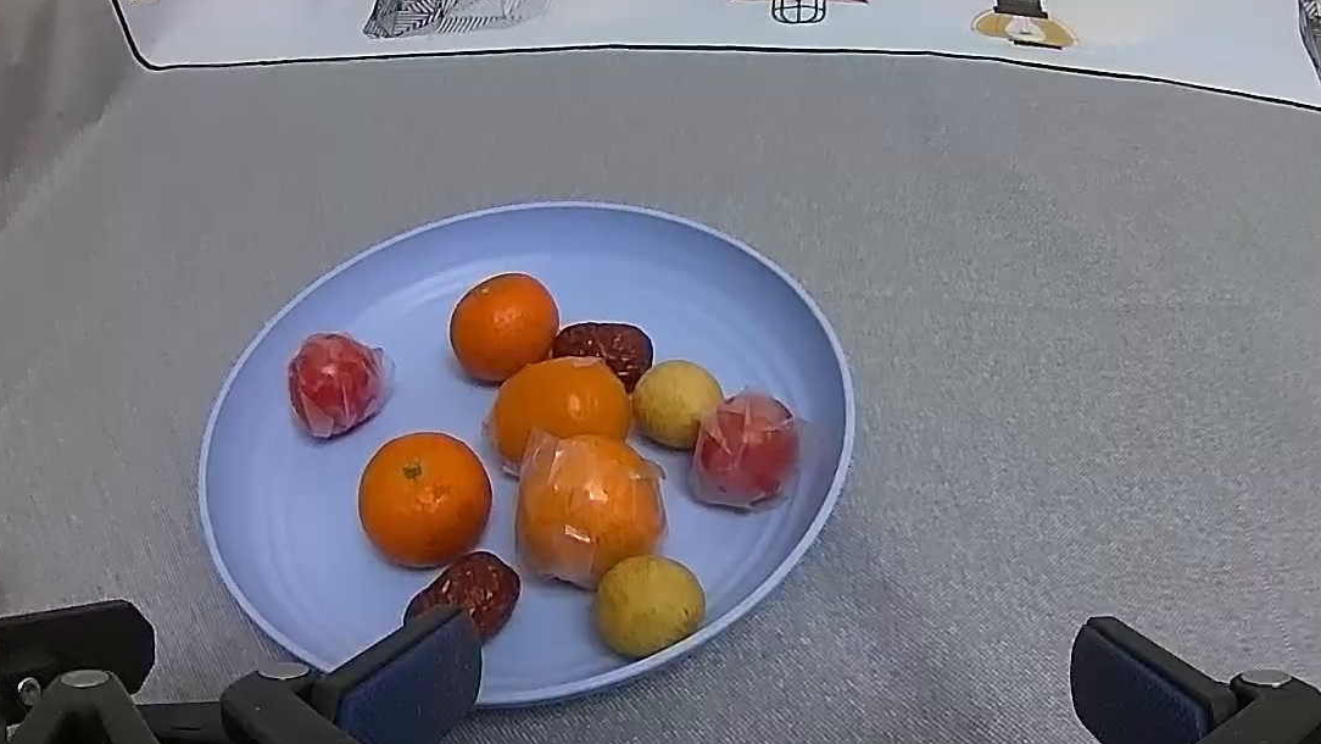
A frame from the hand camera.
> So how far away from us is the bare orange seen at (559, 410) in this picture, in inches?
10 inches.
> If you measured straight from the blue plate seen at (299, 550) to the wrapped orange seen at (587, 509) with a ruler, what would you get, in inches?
4 inches.
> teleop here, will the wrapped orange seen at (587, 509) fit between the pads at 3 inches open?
Yes.
